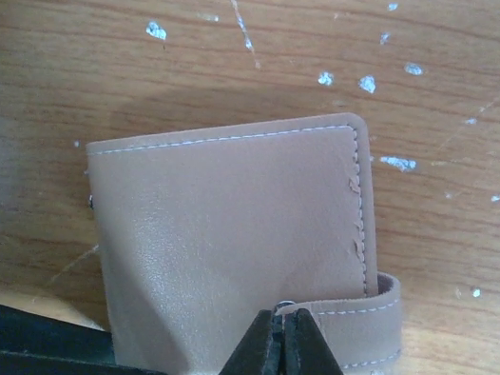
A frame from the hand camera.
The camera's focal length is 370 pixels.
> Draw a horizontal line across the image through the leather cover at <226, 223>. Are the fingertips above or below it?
below
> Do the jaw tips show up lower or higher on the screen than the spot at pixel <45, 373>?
higher
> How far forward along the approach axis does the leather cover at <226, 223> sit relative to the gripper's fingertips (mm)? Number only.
12
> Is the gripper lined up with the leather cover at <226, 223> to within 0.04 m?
yes
